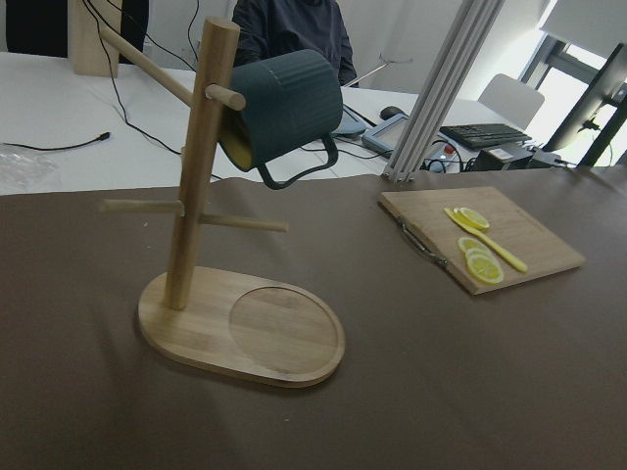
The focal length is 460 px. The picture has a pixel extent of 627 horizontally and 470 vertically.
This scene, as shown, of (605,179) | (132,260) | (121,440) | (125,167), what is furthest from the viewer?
(605,179)

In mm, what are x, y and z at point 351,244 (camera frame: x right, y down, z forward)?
(55, 10, 671)

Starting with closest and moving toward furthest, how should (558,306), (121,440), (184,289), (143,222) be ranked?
1. (121,440)
2. (184,289)
3. (143,222)
4. (558,306)

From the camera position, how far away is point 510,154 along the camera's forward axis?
4.509 ft

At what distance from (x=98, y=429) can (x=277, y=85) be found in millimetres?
308

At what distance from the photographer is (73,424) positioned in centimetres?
35.6

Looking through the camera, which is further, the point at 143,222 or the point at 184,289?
the point at 143,222

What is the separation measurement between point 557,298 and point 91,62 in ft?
3.59

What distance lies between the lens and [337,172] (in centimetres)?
107.8

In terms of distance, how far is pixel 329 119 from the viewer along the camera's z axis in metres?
0.40

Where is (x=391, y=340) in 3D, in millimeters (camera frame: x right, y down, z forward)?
(91, 121, 538)

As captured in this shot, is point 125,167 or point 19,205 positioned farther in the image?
point 125,167

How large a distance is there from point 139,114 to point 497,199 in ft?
2.58

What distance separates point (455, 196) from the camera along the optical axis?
0.88m

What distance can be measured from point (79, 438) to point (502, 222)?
75.0 centimetres

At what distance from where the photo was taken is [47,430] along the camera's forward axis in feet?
1.14

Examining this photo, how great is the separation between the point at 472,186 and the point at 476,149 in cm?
57.4

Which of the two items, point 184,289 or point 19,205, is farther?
point 19,205

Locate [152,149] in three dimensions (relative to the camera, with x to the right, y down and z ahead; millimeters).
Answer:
(-321, -176, 906)

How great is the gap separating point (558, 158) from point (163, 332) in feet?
4.85

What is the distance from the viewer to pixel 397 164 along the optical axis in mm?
849

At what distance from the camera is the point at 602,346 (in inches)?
26.14

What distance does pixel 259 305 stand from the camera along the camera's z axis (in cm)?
50.9
